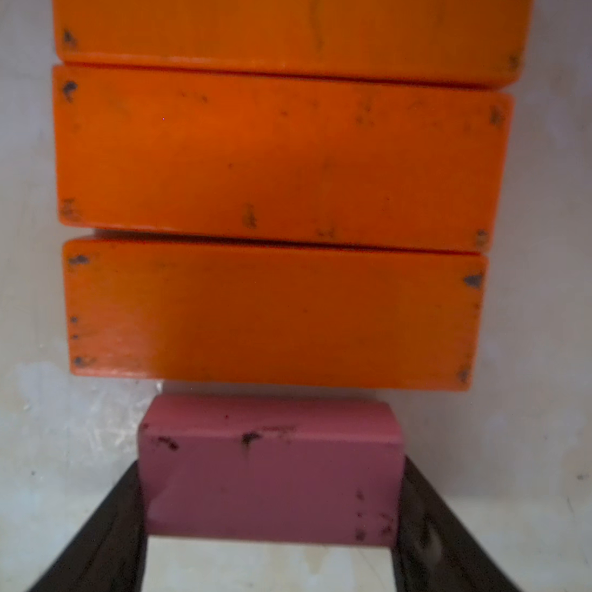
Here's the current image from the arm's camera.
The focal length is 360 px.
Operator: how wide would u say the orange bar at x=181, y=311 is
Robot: Close to 2.8 centimeters.
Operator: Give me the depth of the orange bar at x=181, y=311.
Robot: That's 8.0 centimeters.
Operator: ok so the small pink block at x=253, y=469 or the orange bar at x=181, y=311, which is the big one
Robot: The orange bar.
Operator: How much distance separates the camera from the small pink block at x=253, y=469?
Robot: Around 8.3 centimeters.
